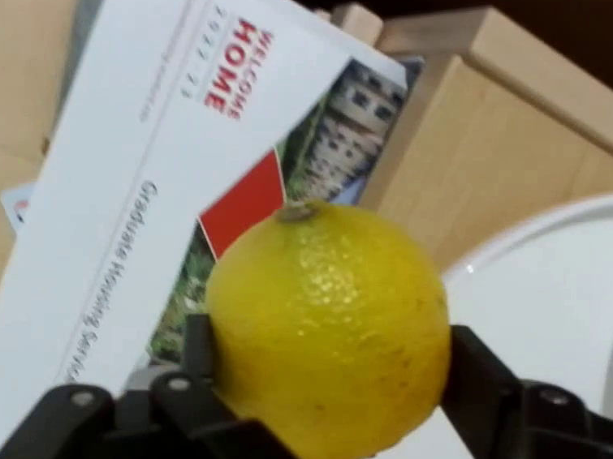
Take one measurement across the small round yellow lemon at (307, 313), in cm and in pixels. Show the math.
Real size ≈ 6.8 cm
Endpoints: (225, 252), (434, 408)
Size in pixels = √((434 - 225)² + (408 - 252)²) = 261 px
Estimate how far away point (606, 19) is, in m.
0.280
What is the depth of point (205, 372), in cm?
13.0
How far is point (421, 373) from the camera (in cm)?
14.6
